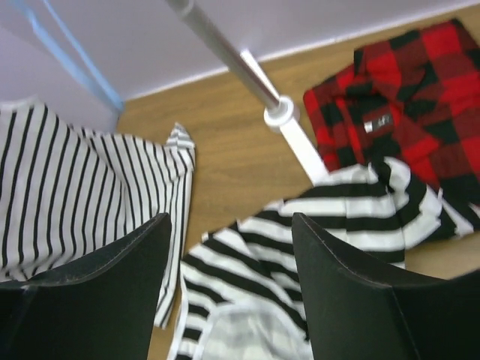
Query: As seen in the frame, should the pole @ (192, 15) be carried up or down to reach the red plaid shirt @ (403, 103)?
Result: down
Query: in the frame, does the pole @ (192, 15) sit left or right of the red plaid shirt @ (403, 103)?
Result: left
